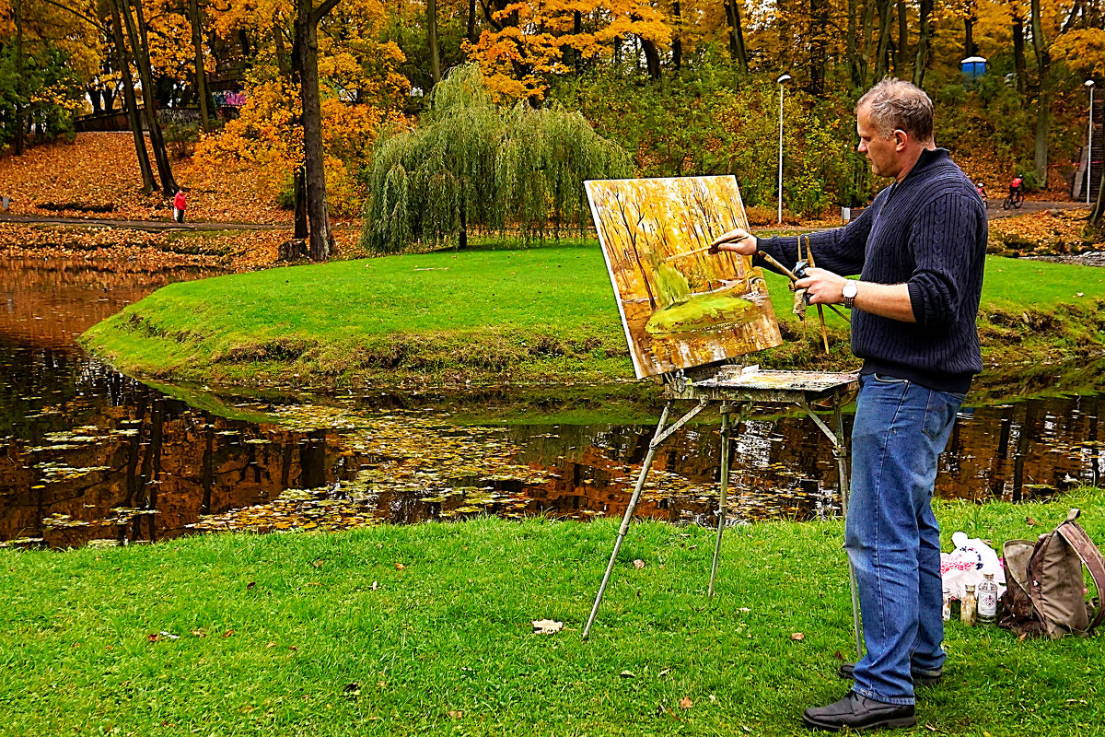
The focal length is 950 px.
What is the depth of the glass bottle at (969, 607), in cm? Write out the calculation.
Edges: (968, 583), (968, 625)
Real size ≈ 20.0 cm
Apparent size = 625 − 583 = 42 px
Distance from the camera = focal length × real size ÷ apparent size = 950 × 20.0 ÷ 42 = 452.4 cm
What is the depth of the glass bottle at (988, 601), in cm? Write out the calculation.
Edges: (987, 573), (987, 622)
Real size ≈ 23.4 cm
Apparent size = 622 − 573 = 49 px
Distance from the camera = focal length × real size ÷ apparent size = 950 × 23.4 ÷ 49 = 453.7 cm
